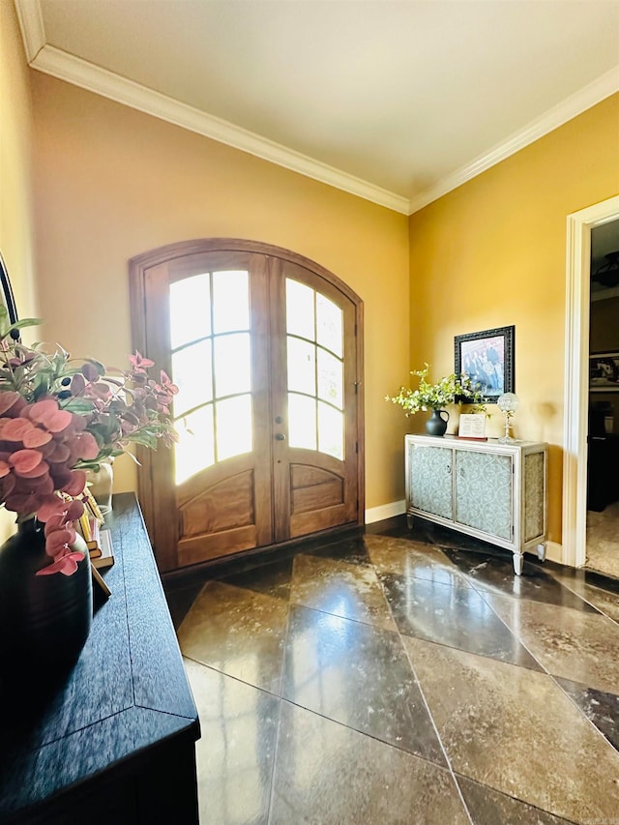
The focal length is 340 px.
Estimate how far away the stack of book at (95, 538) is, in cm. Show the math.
Edges: (84, 490), (109, 598)
Physical size: about 37.0 cm
Size in the image = sqrt((109 - 84)^2 + (598 - 490)^2) = 111 px
Depth = focal length * physical size / size in the image = 340 * 37.0 / 111 = 113.3 cm
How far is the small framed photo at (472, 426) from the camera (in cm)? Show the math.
Edges: (458, 426), (486, 426)
Physical size: about 21.8 cm
Size in the image = 486 - 458 = 28 px
Depth = focal length * physical size / size in the image = 340 * 21.8 / 28 = 264.7 cm
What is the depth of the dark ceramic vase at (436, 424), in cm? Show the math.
Edges: (437, 409), (437, 436)
Physical size: about 23.0 cm
Size in the image = 436 - 409 = 27 px
Depth = focal length * physical size / size in the image = 340 * 23.0 / 27 = 289.6 cm
